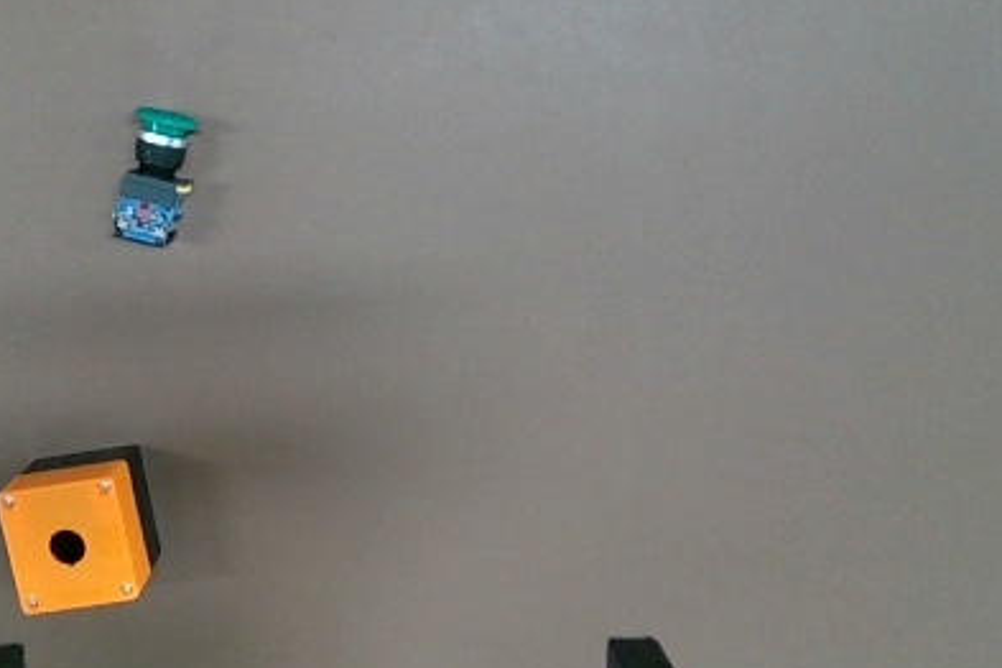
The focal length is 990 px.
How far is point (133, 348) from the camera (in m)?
0.626
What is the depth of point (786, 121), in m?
0.595
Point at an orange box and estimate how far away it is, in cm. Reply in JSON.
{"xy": [75, 513], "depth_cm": 58.0}
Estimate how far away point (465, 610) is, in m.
0.654
